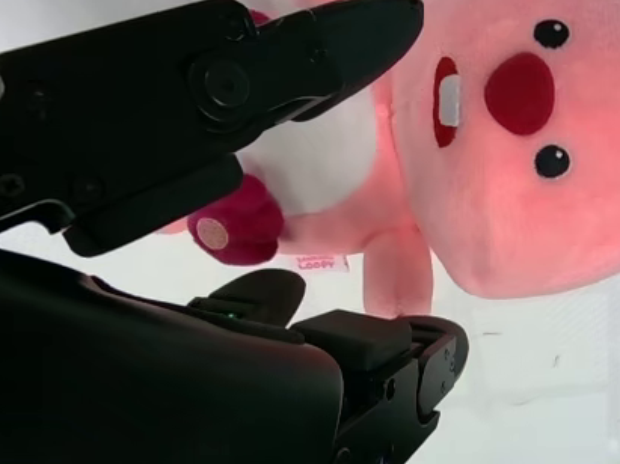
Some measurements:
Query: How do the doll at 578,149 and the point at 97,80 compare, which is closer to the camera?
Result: the point at 97,80
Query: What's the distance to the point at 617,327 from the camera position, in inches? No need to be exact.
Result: about 13 in
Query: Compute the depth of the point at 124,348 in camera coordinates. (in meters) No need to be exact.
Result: about 0.06 m
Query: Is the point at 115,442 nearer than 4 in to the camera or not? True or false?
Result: true
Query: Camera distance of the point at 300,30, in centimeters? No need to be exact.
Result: about 9 cm
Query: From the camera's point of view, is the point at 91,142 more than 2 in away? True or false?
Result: true
